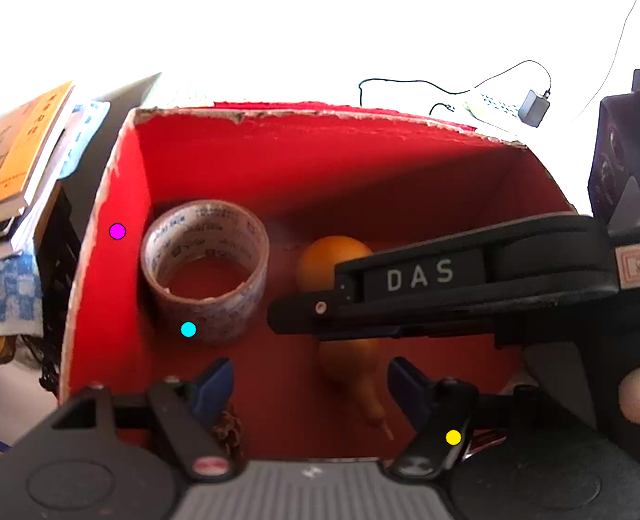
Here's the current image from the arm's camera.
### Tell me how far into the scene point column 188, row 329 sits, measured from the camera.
Around 19.6 cm

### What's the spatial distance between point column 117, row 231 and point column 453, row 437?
Around 15.6 cm

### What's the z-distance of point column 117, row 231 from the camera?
Around 14.3 cm

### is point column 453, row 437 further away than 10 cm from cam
No

